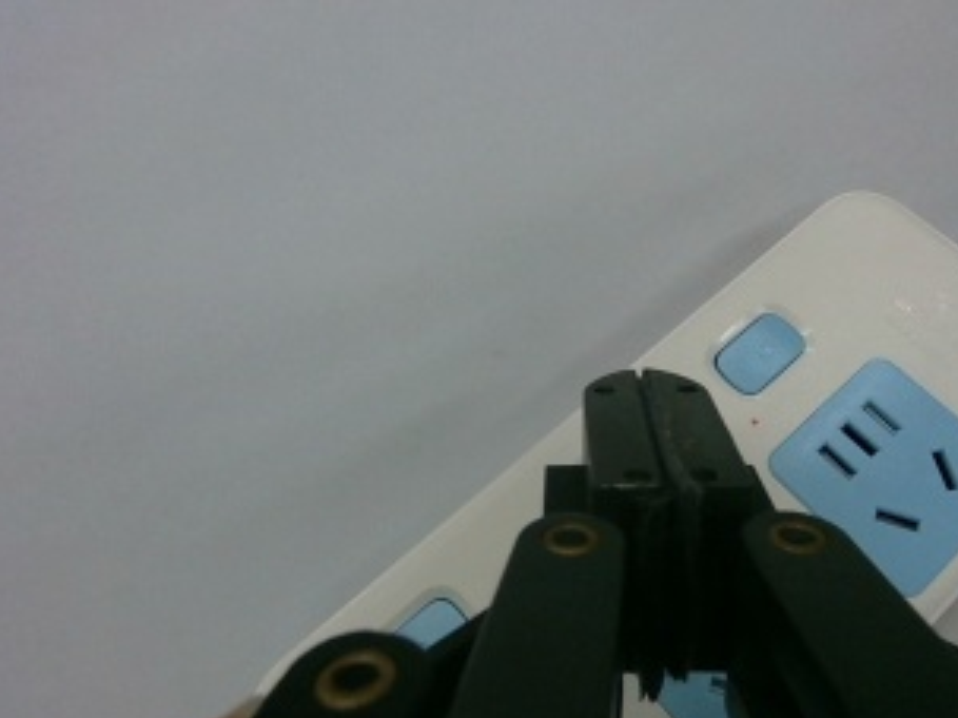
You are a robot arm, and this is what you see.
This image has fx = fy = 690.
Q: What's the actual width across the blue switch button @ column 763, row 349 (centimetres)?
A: About 1.1 centimetres.
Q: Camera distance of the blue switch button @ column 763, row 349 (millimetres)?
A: 139 millimetres.
